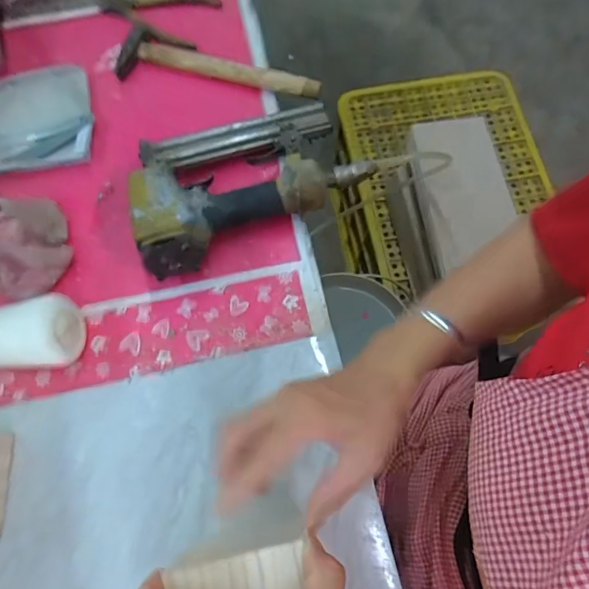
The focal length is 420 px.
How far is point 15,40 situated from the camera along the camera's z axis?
1.880 ft

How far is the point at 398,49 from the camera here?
57.78 inches

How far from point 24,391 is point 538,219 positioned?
485 mm

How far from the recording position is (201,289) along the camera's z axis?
0.447 m

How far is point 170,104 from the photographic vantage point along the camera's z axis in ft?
1.737

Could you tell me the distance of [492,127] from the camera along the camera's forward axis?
977mm

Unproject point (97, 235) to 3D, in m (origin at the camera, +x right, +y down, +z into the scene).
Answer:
(-0.216, -0.063, 0.478)

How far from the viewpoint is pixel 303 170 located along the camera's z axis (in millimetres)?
436

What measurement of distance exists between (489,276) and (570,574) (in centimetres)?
21.3

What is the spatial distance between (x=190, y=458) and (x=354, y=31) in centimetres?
142.8

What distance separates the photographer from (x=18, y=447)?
1.259 feet

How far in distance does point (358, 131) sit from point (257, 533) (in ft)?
2.786

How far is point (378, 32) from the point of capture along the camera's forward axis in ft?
4.632

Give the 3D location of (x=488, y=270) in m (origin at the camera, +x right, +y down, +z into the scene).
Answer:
(0.154, -0.018, 0.335)

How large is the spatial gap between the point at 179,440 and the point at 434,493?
23.5 cm

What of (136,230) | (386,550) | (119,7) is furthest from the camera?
(119,7)

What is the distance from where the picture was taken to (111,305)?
44.6cm

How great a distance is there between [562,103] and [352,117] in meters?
0.873

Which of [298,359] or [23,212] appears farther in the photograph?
[23,212]

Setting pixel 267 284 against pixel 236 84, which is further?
pixel 236 84

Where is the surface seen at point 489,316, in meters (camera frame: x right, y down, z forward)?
(0.150, 0.018, 0.320)

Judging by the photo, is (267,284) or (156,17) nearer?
(267,284)

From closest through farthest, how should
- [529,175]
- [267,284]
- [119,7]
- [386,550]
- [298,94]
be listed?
[386,550] < [267,284] < [298,94] < [119,7] < [529,175]
